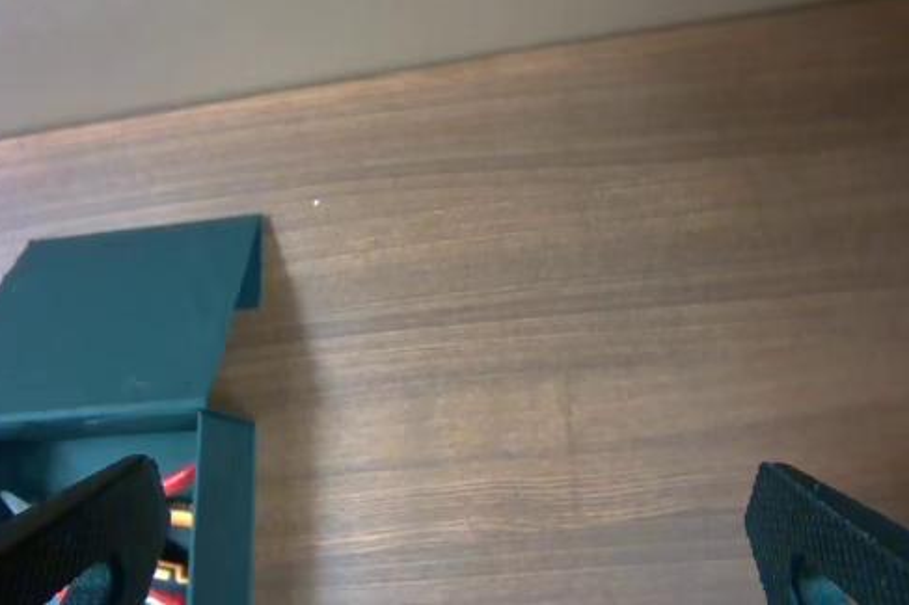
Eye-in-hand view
How should I move, left or right, to get my gripper in line with the box at (73,382)?
left
Does the TCP fall short of the box at (73,382) after 60cm along its heading? (yes/no)
no
Tell me the sideways distance I'd have to cover to line up with the lid at (94,343). Measure in cm. Use signs: + is right.
-25.1
